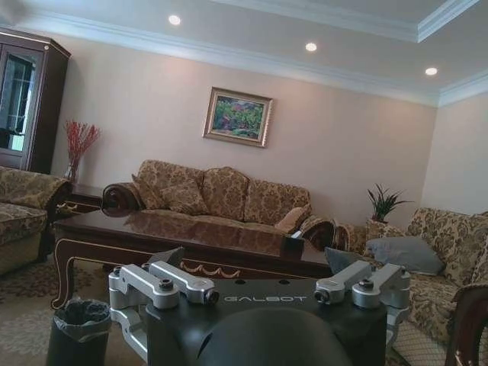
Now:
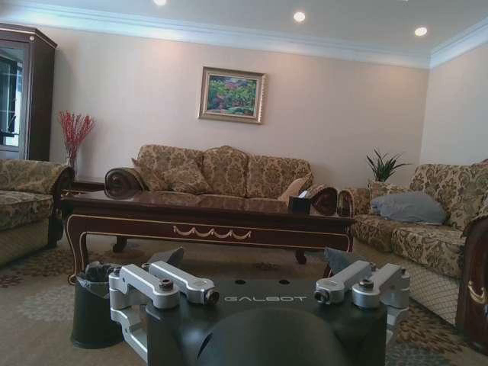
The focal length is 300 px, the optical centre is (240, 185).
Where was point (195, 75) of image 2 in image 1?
[203, 94]
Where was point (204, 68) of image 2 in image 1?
[213, 88]
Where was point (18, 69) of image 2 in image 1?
[32, 75]
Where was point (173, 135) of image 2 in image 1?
[176, 152]
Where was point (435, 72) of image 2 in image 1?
[443, 111]
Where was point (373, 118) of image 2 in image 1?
[377, 151]
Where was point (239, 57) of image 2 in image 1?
[249, 80]
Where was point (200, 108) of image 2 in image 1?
[206, 127]
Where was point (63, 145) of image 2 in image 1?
[66, 153]
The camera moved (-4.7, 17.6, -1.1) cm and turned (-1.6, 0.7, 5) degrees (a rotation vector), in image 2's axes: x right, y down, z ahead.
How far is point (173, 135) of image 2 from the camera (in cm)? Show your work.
Match in image 1: (176, 152)
Lens distortion: small
Without the rotation = (176, 152) rotated by (1.6, -0.7, -5) degrees = (169, 149)
Parallax in y = 149 - 135 = 14 px
Pixels from centre = 149 - 185 = -36 px
Depth = (focal length · move down - pixels from centre · move ahead) / parallax = (300 · 17.6 - (-36) · (-1.1)) / 14 = (5280 - 39.6) / 14 = 5240.4 / 14 = 374.3 cm
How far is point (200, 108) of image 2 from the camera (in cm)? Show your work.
Match in image 1: (206, 127)
Lens distortion: small
Without the rotation = (206, 127) rotated by (1.6, -0.7, -5) degrees = (197, 122)
Parallax in y = 122 - 108 = 14 px
Pixels from centre = 122 - 185 = -63 px
Depth = (focal length · move down - pixels from centre · move ahead) / parallax = (300 · 17.6 - (-63) · (-1.1)) / 14 = (5280 - 69.3) / 14 = 5210.7 / 14 = 372.2 cm
